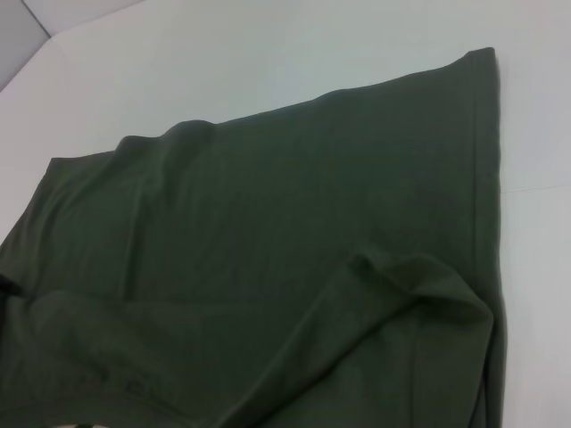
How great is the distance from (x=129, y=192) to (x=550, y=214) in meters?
0.385

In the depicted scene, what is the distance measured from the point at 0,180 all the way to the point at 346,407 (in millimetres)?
607

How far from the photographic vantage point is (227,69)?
656 millimetres

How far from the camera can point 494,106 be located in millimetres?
405

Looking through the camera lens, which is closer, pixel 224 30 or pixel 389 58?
pixel 389 58

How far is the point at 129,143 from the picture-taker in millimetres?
619

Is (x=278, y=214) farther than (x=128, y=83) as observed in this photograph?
No

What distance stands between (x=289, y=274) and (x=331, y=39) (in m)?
0.325

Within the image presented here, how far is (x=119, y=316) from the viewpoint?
413 millimetres

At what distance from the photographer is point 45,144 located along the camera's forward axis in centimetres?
73.0

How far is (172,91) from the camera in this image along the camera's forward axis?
2.218 ft

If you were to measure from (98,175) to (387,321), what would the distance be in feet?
1.325

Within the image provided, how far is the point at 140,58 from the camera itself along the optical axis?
2.667 ft

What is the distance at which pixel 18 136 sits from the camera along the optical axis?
2.616ft

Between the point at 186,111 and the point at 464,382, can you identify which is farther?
the point at 186,111

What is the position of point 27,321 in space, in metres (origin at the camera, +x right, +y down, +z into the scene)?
(-0.228, 0.092, 0.472)

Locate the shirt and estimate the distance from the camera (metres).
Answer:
(268, 251), 0.397 metres

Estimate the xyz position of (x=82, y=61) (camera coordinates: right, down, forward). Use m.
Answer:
(-0.354, -0.262, 0.925)
